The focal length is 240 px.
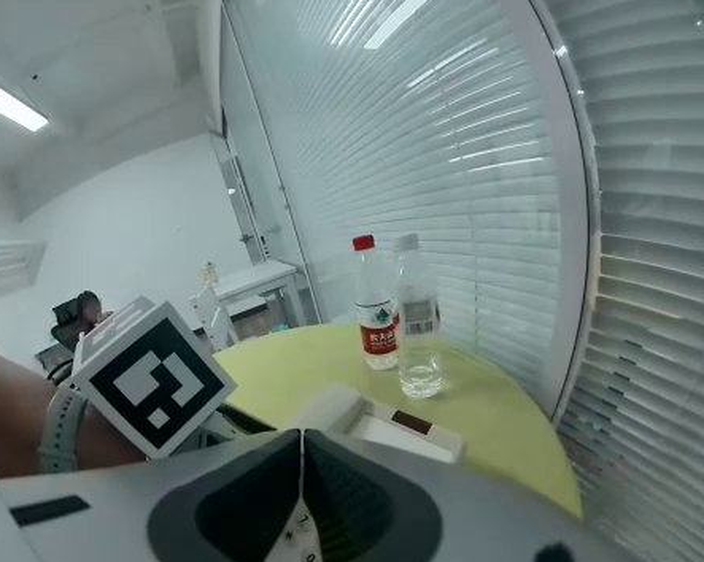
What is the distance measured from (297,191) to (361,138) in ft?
1.742

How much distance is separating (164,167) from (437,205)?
3.344 metres

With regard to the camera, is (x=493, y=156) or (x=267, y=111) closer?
(x=493, y=156)

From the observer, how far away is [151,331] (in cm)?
8.9

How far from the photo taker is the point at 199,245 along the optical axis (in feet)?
8.713

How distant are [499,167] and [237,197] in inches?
119.63

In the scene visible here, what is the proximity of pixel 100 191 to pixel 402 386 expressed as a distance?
3.781 metres

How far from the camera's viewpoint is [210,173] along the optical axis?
260.7 centimetres

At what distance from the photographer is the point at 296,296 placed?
1.418m

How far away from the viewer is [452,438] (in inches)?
7.18

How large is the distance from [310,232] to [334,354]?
69.0 centimetres

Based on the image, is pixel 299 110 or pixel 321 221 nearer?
pixel 299 110

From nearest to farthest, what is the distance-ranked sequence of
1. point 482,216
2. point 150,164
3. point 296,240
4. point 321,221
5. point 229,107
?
1. point 482,216
2. point 321,221
3. point 296,240
4. point 229,107
5. point 150,164

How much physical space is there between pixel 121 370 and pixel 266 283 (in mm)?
1293

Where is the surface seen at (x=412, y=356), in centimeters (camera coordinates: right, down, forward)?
(8.2, 9.8, 31.1)

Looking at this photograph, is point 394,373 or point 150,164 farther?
point 150,164

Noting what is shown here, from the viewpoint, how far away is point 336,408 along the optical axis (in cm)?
22.6

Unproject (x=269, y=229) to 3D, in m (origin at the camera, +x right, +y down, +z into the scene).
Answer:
(-0.627, -0.415, 1.784)

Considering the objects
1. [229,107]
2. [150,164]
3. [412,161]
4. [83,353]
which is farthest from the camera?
[150,164]

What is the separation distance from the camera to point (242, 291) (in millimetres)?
1240

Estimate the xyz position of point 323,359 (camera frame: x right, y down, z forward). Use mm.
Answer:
(-57, 165, 482)

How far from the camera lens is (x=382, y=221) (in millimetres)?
604

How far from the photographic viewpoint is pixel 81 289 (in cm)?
192.5
